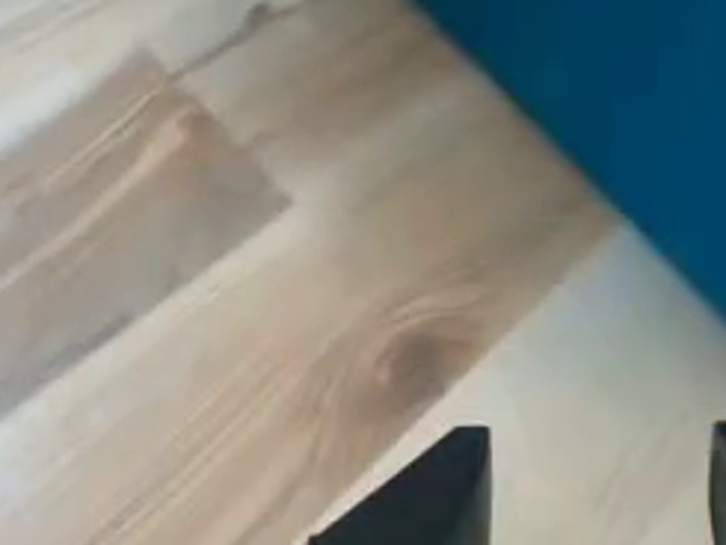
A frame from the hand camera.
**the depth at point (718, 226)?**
18.1 centimetres

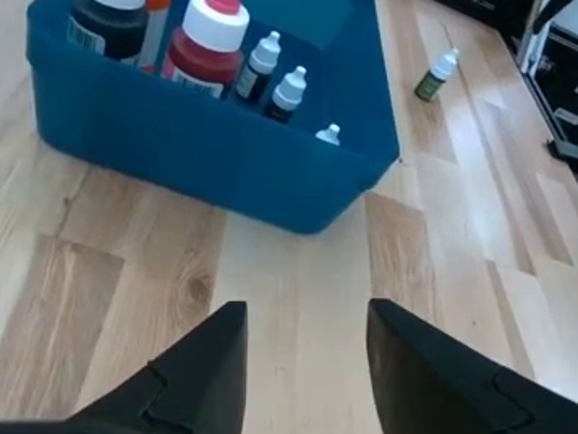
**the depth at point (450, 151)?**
44.8 centimetres

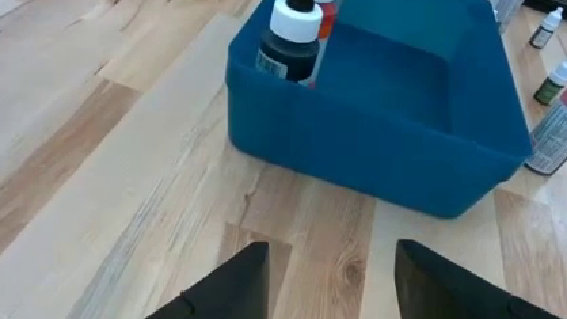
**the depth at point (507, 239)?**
29.3 centimetres

